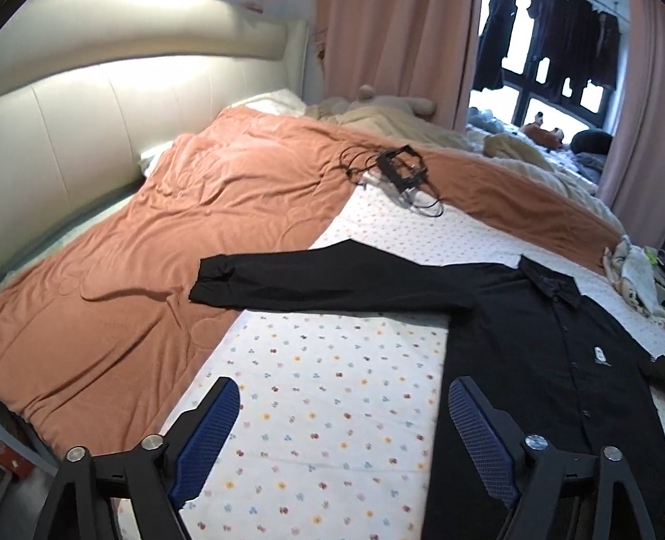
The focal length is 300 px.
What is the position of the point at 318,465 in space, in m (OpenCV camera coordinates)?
(-0.015, 0.187, 0.247)

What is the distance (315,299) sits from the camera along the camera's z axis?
1.457 feet

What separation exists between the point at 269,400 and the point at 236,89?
119.6cm

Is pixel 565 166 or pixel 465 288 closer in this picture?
pixel 465 288

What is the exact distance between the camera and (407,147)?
80.4 cm

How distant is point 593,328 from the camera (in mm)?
474

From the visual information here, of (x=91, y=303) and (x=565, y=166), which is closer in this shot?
(x=91, y=303)

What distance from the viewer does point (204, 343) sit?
0.351 metres

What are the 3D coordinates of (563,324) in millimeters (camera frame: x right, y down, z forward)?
(468, 99, 474)

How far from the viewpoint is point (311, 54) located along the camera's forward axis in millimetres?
1421

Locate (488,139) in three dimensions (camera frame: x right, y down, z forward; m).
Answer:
(0.687, -0.602, 1.135)

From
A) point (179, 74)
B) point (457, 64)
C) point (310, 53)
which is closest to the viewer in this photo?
point (179, 74)

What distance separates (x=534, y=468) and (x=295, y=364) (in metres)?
0.317

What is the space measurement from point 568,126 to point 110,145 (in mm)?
2989

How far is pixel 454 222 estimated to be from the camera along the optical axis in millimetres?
776

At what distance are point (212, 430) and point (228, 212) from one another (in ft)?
2.089

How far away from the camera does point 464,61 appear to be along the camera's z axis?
118.0 centimetres

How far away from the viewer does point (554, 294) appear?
1.808 ft

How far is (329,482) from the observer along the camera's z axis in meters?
0.233

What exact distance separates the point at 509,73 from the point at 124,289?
284.7cm

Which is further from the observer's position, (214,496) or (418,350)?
(418,350)

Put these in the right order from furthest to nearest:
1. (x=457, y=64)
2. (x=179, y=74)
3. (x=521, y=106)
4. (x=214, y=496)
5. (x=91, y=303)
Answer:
(x=521, y=106) > (x=457, y=64) > (x=179, y=74) > (x=91, y=303) > (x=214, y=496)

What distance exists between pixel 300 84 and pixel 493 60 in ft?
4.172
